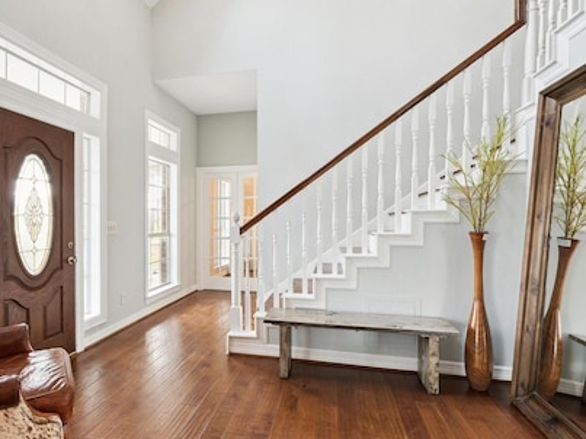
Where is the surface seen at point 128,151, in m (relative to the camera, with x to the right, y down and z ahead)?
(-1.85, -0.76, 4.09)

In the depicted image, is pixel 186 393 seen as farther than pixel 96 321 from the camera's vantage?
No

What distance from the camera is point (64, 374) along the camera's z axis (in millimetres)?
1638

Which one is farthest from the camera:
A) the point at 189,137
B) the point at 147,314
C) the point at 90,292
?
the point at 189,137

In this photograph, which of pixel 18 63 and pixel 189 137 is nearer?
pixel 18 63

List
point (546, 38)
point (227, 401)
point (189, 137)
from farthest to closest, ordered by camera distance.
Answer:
point (189, 137), point (546, 38), point (227, 401)

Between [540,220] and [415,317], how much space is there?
106cm

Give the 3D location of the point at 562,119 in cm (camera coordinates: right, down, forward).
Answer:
(160, -61, 269)

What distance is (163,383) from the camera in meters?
2.73

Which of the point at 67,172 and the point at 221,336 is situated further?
the point at 221,336

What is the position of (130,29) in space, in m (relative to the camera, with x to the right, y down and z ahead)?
(-1.84, -2.14, 4.10)

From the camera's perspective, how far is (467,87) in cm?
335

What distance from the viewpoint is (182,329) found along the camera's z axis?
13.4 feet

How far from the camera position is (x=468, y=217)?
3.11m

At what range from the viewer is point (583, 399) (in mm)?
2264

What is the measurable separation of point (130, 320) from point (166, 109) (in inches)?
111

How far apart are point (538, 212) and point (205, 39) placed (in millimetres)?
3798

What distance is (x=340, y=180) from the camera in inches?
173

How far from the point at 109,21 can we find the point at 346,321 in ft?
12.0

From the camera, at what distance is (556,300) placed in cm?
258

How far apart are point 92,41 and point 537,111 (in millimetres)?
3652

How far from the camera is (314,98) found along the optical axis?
4.50 metres

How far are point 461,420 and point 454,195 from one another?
1.56m
